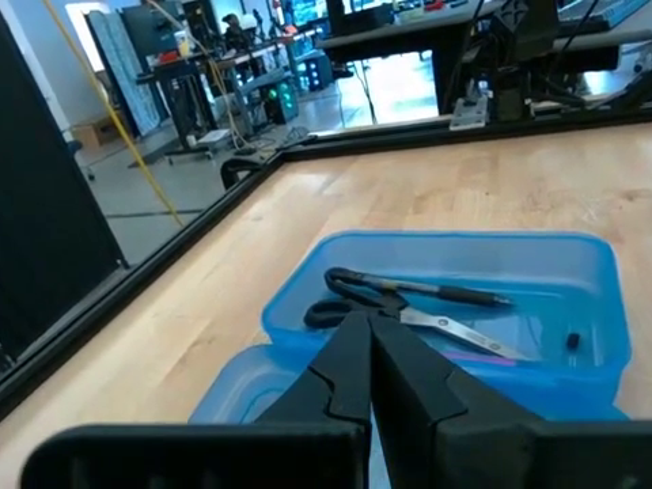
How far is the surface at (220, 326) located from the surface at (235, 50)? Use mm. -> 4243 mm.
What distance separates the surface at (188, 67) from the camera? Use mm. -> 3875 mm.
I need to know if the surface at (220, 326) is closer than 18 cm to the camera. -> No.
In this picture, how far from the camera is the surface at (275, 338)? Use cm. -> 29.6 cm.
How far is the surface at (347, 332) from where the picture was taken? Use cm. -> 9.3 cm.
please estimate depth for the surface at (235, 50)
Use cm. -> 410.8 cm.
